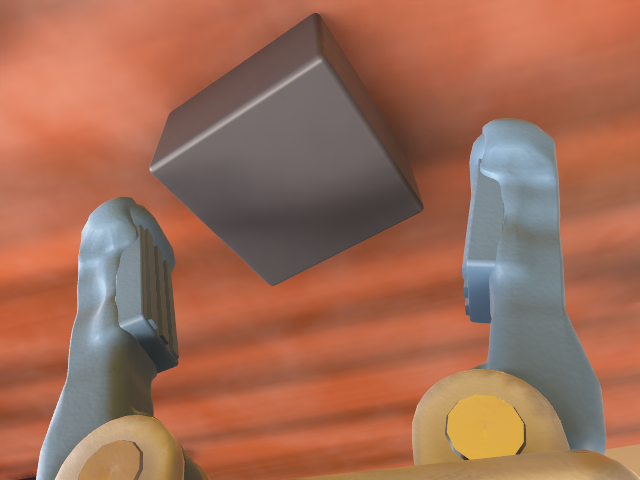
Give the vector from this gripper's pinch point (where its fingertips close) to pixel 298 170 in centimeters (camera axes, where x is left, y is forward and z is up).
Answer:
(0.4, 2.6, 1.0)

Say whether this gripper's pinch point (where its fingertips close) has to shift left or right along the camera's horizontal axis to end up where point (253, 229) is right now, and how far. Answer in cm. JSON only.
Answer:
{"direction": "left", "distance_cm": 1.9}

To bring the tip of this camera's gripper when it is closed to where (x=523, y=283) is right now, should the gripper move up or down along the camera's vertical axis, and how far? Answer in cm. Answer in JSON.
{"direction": "down", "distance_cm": 1.7}

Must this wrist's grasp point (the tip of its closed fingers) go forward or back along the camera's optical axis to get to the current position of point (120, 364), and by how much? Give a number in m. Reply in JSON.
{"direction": "back", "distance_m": 0.034}

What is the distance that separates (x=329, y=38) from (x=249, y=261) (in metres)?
0.073

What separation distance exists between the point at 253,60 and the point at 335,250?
0.210 feet

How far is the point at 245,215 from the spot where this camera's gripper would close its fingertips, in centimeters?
4.1

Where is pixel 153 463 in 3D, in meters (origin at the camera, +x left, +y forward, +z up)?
(0.023, 0.070, -0.030)

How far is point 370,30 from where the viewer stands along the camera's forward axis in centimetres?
15.8

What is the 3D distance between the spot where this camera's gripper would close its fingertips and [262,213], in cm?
3.8

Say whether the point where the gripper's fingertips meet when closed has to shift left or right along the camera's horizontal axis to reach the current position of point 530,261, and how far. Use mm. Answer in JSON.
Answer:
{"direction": "right", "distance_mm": 36}

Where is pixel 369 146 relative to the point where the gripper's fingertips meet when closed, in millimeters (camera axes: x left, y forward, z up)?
(-16, 21, 16)

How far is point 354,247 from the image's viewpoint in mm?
216

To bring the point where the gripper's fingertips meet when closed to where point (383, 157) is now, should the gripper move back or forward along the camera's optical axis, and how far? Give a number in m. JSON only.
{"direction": "forward", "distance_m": 0.024}

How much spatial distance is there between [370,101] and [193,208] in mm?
64

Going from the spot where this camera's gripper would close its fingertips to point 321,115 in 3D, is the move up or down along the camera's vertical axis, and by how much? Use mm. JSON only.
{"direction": "up", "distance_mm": 23}

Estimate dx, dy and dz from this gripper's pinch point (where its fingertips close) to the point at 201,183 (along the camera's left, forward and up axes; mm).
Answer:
(32, 27, 6)

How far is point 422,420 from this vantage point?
0.215 feet

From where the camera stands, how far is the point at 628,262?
22.9 centimetres

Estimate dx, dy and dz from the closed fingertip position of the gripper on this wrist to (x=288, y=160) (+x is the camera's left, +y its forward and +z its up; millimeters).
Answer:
(7, 23, 12)
